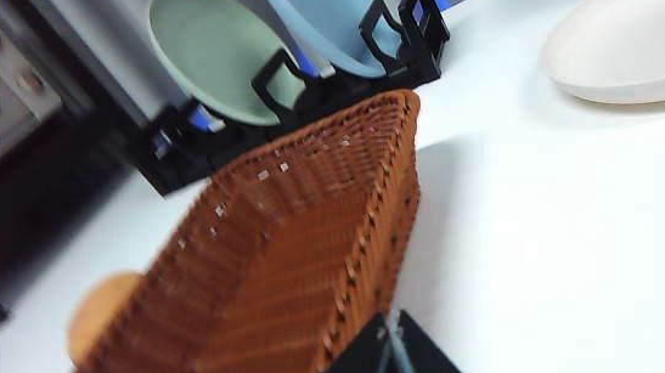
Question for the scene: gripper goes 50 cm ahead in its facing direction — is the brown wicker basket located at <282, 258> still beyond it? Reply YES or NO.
NO.
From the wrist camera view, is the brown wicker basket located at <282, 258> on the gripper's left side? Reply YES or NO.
YES.
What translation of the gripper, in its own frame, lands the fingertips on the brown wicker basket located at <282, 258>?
Left by 8.2 cm / down by 10.3 cm / forward by 27.0 cm.
